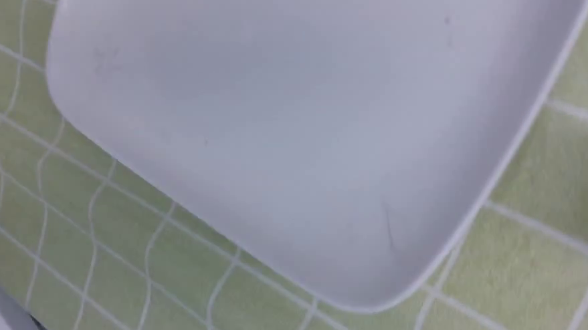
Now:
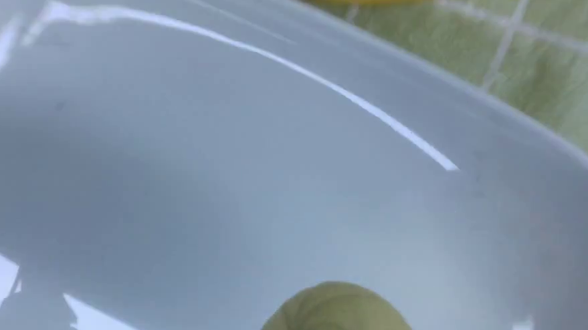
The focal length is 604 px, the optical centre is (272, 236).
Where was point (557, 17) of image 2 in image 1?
out of view
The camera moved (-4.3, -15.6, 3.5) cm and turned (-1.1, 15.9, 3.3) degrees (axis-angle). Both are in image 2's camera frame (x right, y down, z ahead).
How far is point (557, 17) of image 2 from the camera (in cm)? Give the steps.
Match in image 1: out of view, so can't triangulate
Depth by eye ≈ 18.1 cm
